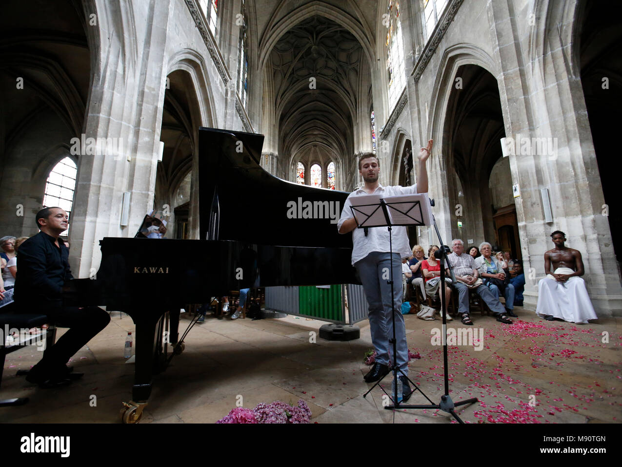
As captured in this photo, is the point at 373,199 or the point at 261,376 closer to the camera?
the point at 373,199

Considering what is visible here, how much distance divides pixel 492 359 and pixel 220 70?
1040 cm

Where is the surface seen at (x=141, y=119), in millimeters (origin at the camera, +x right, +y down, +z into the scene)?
(-3099, -2072, 4935)

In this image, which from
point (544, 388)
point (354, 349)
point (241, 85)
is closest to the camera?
point (544, 388)

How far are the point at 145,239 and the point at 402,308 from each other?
4853 millimetres

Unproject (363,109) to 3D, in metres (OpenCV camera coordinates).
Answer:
(4.09, -9.68, 20.90)

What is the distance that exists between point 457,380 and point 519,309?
3.82 meters

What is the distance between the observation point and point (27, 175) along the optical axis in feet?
32.5

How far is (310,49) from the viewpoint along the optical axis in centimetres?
2051

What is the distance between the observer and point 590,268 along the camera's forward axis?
397 cm

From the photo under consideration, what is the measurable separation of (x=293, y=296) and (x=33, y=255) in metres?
3.62

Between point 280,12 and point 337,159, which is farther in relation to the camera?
point 337,159

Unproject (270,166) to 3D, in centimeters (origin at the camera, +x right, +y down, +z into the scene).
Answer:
(-279, -461, 1862)

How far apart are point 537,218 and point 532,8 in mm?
3675

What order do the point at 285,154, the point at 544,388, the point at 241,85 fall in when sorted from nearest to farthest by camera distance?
the point at 544,388 < the point at 241,85 < the point at 285,154

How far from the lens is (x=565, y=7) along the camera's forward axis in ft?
14.4

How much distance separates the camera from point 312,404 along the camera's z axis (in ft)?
5.43

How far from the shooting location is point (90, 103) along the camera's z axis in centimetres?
446

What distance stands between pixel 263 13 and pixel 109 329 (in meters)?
17.4

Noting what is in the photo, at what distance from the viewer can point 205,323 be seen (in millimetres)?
4610

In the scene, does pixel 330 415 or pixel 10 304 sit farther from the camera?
pixel 10 304

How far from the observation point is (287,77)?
70.4ft
